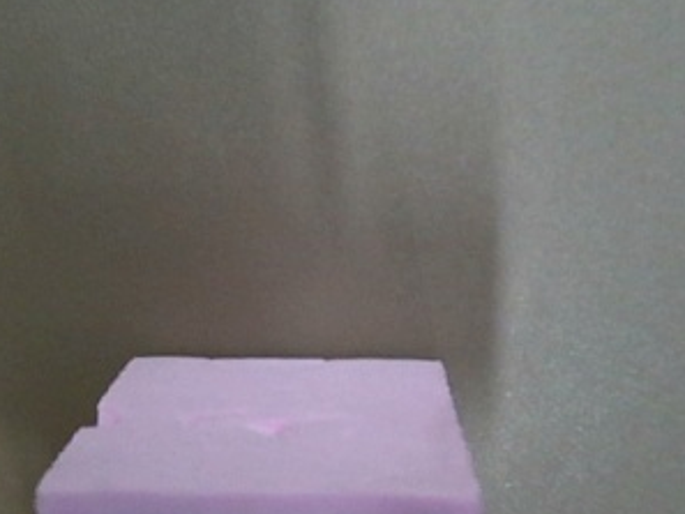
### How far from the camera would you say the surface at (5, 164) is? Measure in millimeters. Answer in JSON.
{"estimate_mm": 173}

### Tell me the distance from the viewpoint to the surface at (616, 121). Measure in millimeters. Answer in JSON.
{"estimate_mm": 170}

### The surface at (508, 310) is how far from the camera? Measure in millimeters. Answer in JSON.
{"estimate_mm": 177}

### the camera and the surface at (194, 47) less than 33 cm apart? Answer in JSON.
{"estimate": true}

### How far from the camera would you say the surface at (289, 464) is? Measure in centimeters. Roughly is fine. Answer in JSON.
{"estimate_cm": 13}

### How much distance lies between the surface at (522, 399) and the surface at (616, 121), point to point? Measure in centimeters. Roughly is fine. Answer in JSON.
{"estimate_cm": 6}

